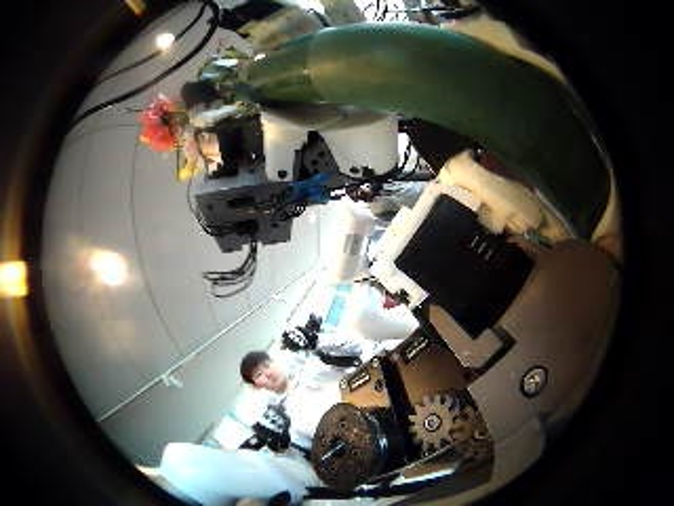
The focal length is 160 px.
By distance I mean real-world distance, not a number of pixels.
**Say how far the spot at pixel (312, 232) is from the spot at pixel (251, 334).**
231 cm

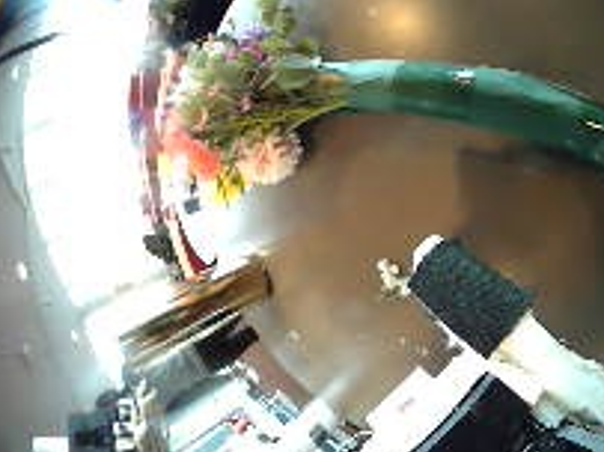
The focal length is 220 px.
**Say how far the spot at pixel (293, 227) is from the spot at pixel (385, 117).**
19 cm

